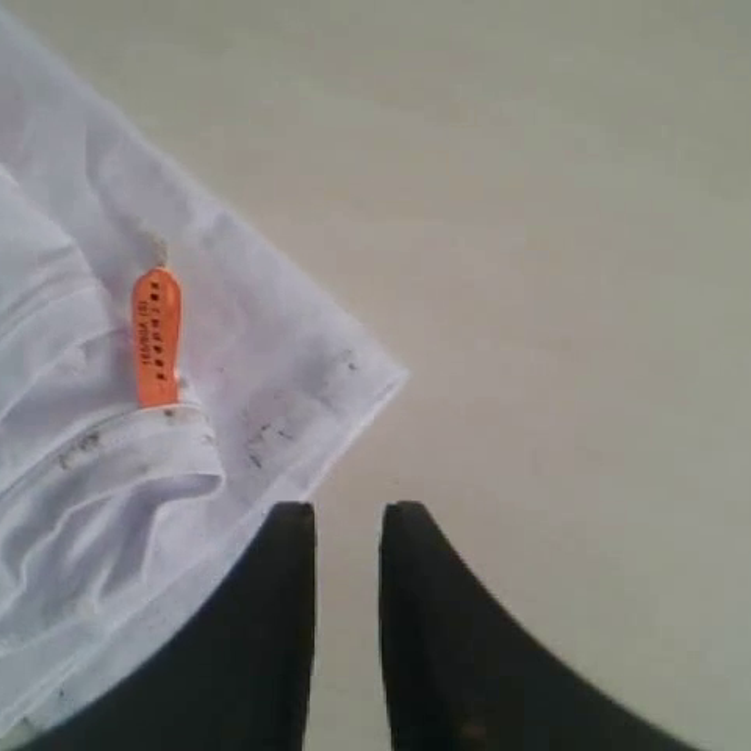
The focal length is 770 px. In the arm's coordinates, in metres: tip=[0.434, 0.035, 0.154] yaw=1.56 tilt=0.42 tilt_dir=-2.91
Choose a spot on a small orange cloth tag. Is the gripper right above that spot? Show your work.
Small orange cloth tag: pixel (157, 335)
Spot straight below the gripper: (384, 450)
Offset right in the picture ~ -0.086 m
Offset up in the picture ~ 0.042 m
Picture right, in the arm's axes = (cos(yaw), sin(yaw)) = (cos(1.56), sin(1.56)) = (0.011, 1.000)
Picture up, in the arm's axes = (-sin(yaw), cos(yaw)) = (-1.000, 0.011)
Move = offset right * picture right + offset up * picture up = -0.086 * (0.011, 1.000) + 0.042 * (-1.000, 0.011) = (-0.043, -0.086) m
New position = tip + move = (0.434, 0.035) + (-0.043, -0.086) = (0.391, -0.051) m
Length of the move = sqrt((-0.043)**2 + (-0.086)**2) = 0.096 m
Lined up (within 0.02 m)? 0.096 >= 0.02, so no
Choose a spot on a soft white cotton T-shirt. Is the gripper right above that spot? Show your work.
Soft white cotton T-shirt: pixel (22, 471)
Spot straight below the gripper: (384, 450)
Offset right in the picture ~ -0.126 m
Offset up in the picture ~ -0.008 m
Picture right, in the arm's axes = (cos(yaw), sin(yaw)) = (cos(1.56), sin(1.56)) = (0.011, 1.000)
Picture up, in the arm's axes = (-sin(yaw), cos(yaw)) = (-1.000, 0.011)
Move = offset right * picture right + offset up * picture up = -0.126 * (0.011, 1.000) + (-0.008) * (-1.000, 0.011) = (0.007, -0.126) m
New position = tip + move = (0.434, 0.035) + (0.007, -0.126) = (0.441, -0.091) m
Length of the move = sqrt(0.007**2 + (-0.126)**2) = 0.126 m
Lined up (within 0.02 m)? 0.126 >= 0.02, so no
